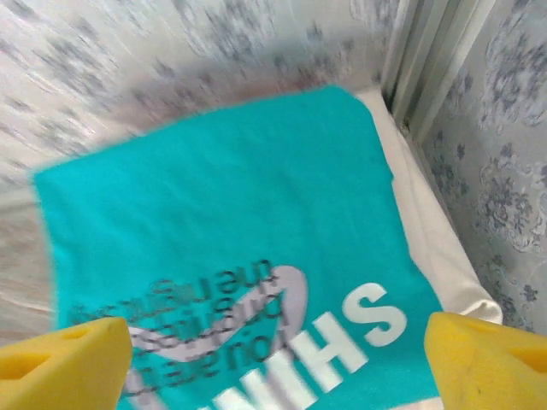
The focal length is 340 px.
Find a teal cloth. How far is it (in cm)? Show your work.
Position in the image: (278, 181)
Edge pixels: (57, 309), (404, 237)
Apparent size = √((404 - 57)² + (309 - 237)²) = 354 px
Physical size ≈ 22.0 cm
Depth = focal length · physical size / apparent size = 340 · 22.0 / 354 = 21.1 cm
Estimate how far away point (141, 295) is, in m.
0.20
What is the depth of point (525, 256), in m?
0.22
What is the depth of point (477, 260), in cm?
27.7
